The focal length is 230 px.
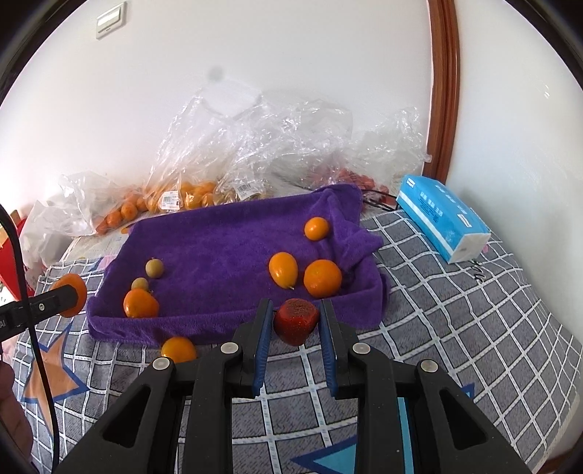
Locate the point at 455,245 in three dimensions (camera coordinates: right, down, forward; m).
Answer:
(0.213, 0.008, 0.238)

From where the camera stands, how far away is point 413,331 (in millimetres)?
185

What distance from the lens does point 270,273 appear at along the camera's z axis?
0.252 meters

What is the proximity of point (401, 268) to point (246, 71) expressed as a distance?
0.461m

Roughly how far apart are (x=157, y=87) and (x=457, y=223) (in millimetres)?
604

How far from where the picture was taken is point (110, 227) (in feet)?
1.233

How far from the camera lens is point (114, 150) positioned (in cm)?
39.9

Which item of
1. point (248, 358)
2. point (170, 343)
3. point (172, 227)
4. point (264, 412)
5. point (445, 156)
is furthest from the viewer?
point (445, 156)

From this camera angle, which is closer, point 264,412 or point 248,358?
point 248,358

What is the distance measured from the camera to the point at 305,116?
278 millimetres

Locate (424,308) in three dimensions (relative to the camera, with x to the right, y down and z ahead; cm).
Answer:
(14.5, 7.6, 20.7)

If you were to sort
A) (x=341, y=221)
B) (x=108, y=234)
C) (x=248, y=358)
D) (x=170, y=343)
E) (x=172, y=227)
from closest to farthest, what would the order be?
(x=248, y=358) → (x=170, y=343) → (x=341, y=221) → (x=172, y=227) → (x=108, y=234)

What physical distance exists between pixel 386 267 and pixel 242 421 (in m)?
0.230

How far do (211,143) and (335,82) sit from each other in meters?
0.295

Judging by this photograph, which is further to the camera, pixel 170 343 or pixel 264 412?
pixel 170 343

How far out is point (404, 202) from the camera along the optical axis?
1.133 ft

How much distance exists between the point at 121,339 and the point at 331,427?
0.237m

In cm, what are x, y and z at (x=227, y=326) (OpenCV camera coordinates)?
(-5.7, 7.9, 18.5)

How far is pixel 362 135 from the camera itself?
1.492 ft

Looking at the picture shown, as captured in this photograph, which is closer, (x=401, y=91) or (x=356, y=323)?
(x=356, y=323)

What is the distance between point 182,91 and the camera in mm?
367

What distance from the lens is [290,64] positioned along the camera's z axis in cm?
37.1

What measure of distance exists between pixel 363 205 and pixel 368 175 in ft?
0.322
